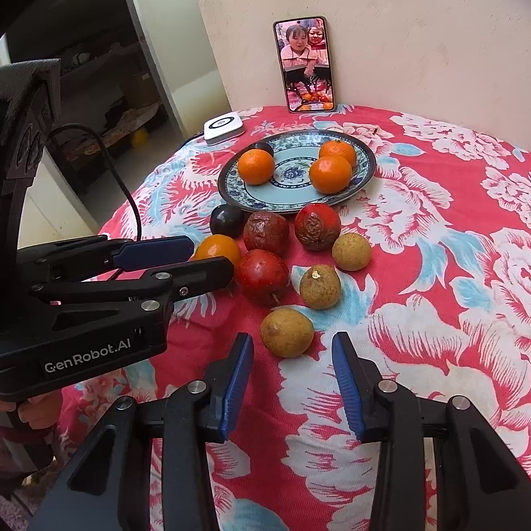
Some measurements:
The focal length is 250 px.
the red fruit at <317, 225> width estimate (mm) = 29
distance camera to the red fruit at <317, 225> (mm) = 149
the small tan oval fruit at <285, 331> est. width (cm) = 2.6
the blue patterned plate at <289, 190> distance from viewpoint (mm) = 211
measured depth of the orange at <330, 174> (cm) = 18.0
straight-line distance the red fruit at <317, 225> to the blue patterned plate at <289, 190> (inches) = 3.1
